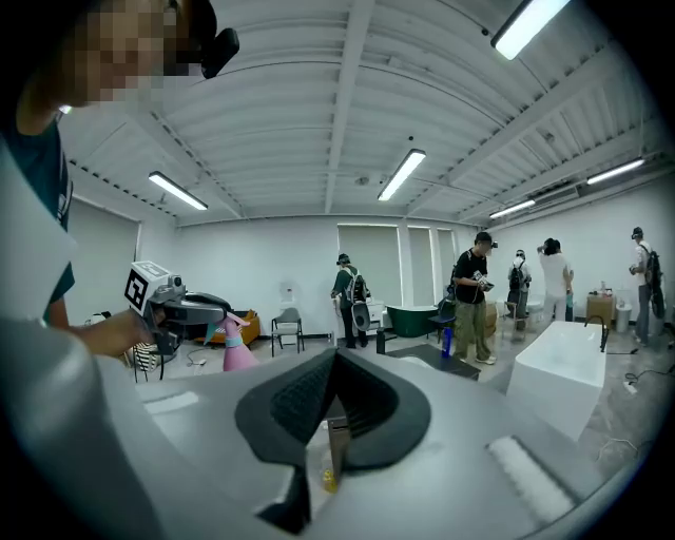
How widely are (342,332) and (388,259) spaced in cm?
212.4

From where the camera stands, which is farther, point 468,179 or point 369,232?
point 369,232

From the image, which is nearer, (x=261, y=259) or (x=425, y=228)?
(x=261, y=259)

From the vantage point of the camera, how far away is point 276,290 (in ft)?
11.325

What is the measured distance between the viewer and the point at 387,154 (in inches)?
75.91

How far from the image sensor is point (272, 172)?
220.1 cm

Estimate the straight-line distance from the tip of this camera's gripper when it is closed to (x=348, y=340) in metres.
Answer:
2.935

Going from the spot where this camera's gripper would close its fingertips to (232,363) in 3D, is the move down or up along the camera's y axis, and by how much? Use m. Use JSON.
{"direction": "down", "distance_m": 0.110}

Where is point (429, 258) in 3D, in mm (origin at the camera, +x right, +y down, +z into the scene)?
(2680, -317, 4150)

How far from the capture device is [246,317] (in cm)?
311.8

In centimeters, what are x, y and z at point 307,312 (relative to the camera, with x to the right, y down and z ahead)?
(-63.7, 96.4, 349.4)

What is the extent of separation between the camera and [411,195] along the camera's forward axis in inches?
123.20

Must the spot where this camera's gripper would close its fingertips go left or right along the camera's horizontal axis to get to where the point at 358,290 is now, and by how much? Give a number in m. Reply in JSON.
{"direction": "right", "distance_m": 0.375}

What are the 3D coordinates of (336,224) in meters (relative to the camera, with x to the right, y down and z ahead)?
(0.030, -1.112, 3.764)

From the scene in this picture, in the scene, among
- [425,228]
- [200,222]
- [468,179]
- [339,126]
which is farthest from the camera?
[425,228]

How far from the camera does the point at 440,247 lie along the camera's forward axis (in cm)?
429.6

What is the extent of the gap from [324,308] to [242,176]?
3.049 meters

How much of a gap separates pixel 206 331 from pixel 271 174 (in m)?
2.723

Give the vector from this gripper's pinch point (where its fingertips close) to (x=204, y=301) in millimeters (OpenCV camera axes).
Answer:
(-244, 6, 144)

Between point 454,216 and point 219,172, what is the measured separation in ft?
18.573

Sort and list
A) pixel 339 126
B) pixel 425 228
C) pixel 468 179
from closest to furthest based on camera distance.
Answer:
pixel 339 126
pixel 468 179
pixel 425 228

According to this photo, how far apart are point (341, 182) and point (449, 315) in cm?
341.5

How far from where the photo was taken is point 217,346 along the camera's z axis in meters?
2.699

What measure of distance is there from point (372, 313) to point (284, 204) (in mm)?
3066

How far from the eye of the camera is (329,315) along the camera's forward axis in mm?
3550

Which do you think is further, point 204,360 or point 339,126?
point 204,360

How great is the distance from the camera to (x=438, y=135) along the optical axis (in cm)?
144.7
